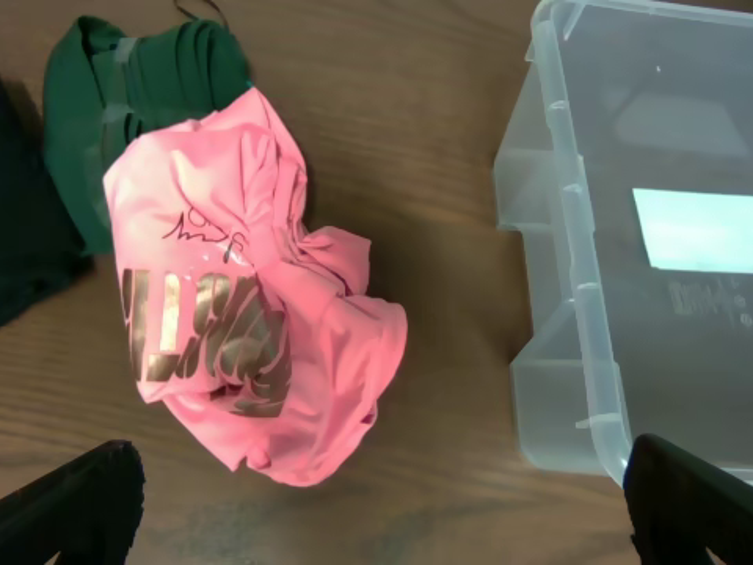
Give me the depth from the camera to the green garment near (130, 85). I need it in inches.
13.6 in

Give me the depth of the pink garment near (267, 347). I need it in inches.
10.3 in

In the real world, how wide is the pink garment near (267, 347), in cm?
15.7 cm

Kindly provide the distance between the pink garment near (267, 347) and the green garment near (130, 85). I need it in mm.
219 mm

